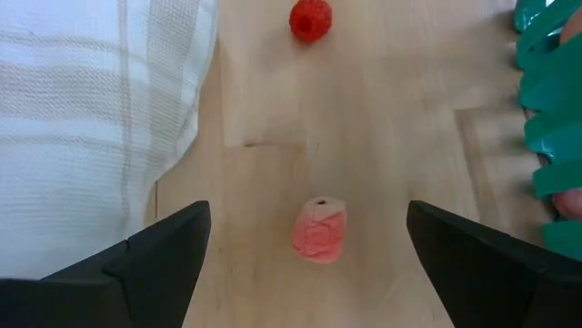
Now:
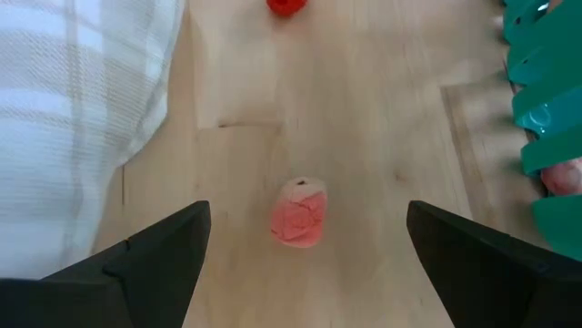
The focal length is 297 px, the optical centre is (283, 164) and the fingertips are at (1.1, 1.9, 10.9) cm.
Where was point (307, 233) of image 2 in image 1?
[328, 250]
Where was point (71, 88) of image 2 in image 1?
[123, 118]
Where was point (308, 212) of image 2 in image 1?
[328, 230]
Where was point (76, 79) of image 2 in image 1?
[127, 110]
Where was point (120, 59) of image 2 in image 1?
[162, 88]
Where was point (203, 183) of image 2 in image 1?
[229, 200]
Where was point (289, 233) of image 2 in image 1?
[311, 250]
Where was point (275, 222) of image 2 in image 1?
[297, 239]
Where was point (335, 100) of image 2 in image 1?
[353, 122]
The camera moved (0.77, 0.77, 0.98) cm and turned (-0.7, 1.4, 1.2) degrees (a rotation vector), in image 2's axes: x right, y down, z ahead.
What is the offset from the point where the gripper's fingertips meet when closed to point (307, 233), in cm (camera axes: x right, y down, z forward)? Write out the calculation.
Same point in image 1: (328, 250)
Lens distortion: small
With the camera's turn undone = (328, 250) rotated by (0.7, -1.4, -1.2) degrees = (322, 245)
Shift in x = 322 - 307 = 15 px
Pixels from centre = 322 - 283 = 39 px
Depth = (focal length * move right - pixels from centre * move ahead) / shift = (297 * 0.77 - 39 * 0.98) / 15 = (228.69 - 38.22) / 15 = 190.47 / 15 = 12.7 cm
Right of the camera = (x - centre x) * depth / focal length = (307 - 283) * 12.7 / 297 = 1.0 cm
Down from the camera = (y - centre y) * depth / focal length = (233 - 164) * 12.7 / 297 = 3.0 cm
From the fingertips = (right, down, depth) - fingertips = (1.0, 3.0, 12.7) - (1.1, 1.9, 10.9) = (-0.1, 1.1, 1.8) cm
Between the fingers? maybe
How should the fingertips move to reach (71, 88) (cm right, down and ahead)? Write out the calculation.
Same point in image 1: (123, 118)
Lens distortion: small
With the camera's turn undone = (123, 118) rotated by (0.7, -1.4, -1.2) degrees = (112, 117)
Shift in x = 112 - 71 = 41 px
Pixels from centre = 112 - 283 = -171 px
Depth = (focal length * move right - pixels from centre * move ahead) / shift = (297 * 0.77 - (-171) * 0.98) / 41 = (228.69 - (-167.58)) / 41 = 396.27 / 41 = 9.7 cm
Right of the camera = (x - centre x) * depth / focal length = (71 - 283) * 9.7 / 297 = -6.9 cm
Down from the camera = (y - centre y) * depth / focal length = (88 - 164) * 9.7 / 297 = -2.5 cm
From the fingertips = (right, down, depth) - fingertips = (-6.9, -2.5, 9.7) - (1.1, 1.9, 10.9) = (-8.0, -4.4, -1.2) cm
Between the fingers? no
